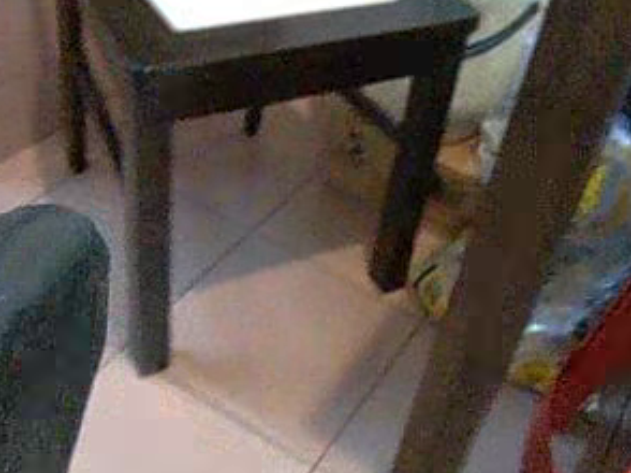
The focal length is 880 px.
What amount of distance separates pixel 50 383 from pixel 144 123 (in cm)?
74.3

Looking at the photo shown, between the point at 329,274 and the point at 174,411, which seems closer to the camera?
the point at 174,411

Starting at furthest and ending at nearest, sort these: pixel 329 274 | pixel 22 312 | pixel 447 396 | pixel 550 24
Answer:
pixel 329 274 → pixel 447 396 → pixel 550 24 → pixel 22 312

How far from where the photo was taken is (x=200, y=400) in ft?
3.259

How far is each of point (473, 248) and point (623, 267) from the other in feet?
1.150

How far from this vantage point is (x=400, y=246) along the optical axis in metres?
1.118

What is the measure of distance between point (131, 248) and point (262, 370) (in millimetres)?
232

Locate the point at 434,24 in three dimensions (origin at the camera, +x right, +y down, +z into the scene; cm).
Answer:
(12.2, -21.6, 88.5)

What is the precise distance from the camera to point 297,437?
978mm

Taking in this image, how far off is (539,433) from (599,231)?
0.732ft

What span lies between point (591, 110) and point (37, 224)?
507 millimetres

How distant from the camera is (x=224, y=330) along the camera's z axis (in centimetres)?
107.1

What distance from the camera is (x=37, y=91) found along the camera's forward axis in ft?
4.039

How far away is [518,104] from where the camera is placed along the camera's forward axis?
1.884ft

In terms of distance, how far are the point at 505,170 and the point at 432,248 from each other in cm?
57.2

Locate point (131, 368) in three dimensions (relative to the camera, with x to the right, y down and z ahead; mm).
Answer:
(-208, 150, 1013)

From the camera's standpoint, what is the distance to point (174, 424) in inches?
38.14

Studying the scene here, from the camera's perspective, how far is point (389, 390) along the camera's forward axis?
3.415 ft

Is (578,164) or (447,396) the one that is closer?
(578,164)

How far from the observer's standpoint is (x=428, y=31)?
0.887m

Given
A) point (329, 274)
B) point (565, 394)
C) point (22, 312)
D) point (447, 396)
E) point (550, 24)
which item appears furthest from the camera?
point (329, 274)

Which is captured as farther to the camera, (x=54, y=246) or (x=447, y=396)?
(x=447, y=396)

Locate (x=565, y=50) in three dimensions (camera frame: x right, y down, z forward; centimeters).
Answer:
(15.5, -11.5, 53.5)
